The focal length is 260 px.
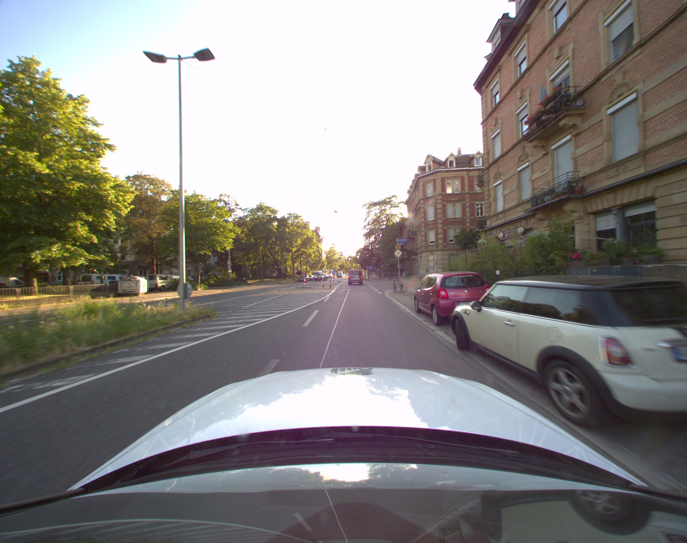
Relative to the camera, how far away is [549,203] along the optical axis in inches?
479

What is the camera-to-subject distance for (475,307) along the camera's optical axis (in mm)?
4389

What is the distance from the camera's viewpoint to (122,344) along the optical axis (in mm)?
5403

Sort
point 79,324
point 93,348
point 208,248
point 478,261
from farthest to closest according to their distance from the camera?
point 208,248 > point 478,261 > point 79,324 > point 93,348

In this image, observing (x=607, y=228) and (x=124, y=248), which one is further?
(x=124, y=248)

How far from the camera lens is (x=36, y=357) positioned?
4244 mm

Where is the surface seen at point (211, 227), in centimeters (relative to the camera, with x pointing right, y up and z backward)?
(-1701, 526, -3198)

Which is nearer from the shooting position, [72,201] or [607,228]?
[607,228]

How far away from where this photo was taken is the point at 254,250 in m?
44.2

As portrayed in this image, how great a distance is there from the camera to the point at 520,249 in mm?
11576

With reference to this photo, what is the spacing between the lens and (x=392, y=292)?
18.4 metres

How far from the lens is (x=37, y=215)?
650 inches

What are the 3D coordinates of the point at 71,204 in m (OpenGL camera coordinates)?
(-19.46, 4.58, -18.05)

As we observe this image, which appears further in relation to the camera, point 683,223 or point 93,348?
point 683,223

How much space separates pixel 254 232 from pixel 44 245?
34.1 metres

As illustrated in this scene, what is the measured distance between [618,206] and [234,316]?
15116 mm

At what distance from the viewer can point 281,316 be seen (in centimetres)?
892

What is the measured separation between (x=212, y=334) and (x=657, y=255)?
13942 millimetres

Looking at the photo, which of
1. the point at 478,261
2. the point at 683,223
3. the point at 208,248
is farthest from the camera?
the point at 208,248

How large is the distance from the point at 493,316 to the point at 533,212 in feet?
44.2

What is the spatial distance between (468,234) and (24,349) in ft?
112

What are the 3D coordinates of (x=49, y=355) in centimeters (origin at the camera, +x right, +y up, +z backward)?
(-505, -143, -435)

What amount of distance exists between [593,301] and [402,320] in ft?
18.1
